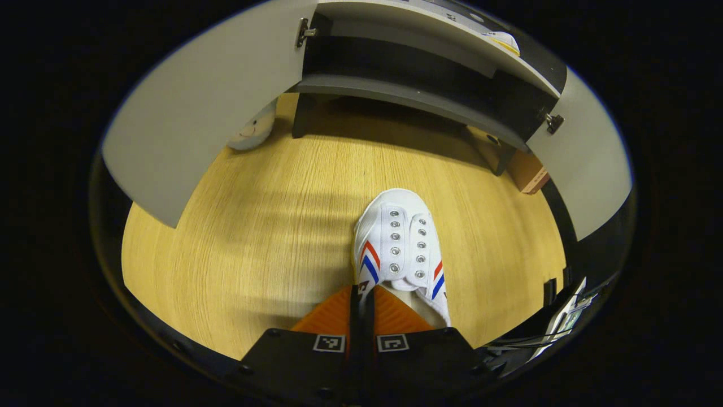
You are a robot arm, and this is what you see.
* **distant one of point x=237, y=189, point x=452, y=223:** Point x=452, y=223
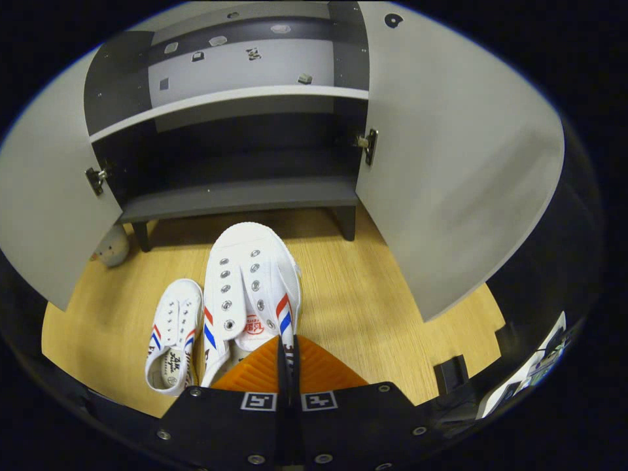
* **distant one of point x=223, y=328, point x=291, y=170:** Point x=291, y=170
